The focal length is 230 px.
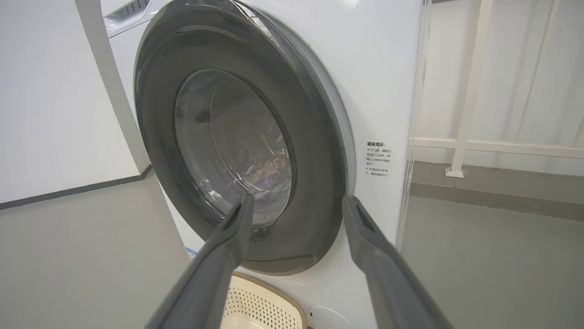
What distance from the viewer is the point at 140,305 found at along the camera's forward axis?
2.020 feet

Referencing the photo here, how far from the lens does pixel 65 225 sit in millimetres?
1054

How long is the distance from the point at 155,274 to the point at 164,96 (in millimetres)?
621

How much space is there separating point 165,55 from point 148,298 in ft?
2.217

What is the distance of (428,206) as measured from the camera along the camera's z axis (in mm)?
898

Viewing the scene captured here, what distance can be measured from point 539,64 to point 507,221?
56.1 centimetres

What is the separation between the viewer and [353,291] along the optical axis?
38.5 cm

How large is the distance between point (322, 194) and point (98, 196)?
1.637 metres

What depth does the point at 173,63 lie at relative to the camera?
35.3 centimetres

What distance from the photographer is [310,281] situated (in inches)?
16.76

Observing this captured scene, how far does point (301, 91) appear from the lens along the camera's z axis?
0.817 feet

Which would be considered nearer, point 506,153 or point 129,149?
point 506,153

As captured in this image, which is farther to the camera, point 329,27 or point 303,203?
point 303,203

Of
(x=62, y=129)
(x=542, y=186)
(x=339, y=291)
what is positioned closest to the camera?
(x=339, y=291)

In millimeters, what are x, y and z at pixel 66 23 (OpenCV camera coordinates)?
(-1217, -757, 1108)

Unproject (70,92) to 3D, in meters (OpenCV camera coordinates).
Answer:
(-1.314, -0.423, 1.251)

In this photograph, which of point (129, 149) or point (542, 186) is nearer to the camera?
point (542, 186)

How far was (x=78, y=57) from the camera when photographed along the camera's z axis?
1.183 m

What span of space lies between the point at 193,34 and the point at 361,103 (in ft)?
0.800

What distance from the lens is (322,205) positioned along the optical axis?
29.3cm

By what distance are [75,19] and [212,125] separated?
4.482ft

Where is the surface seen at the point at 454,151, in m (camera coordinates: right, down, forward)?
(0.668, -0.050, 0.913)

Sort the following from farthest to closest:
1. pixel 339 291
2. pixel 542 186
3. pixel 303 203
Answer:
pixel 542 186
pixel 339 291
pixel 303 203
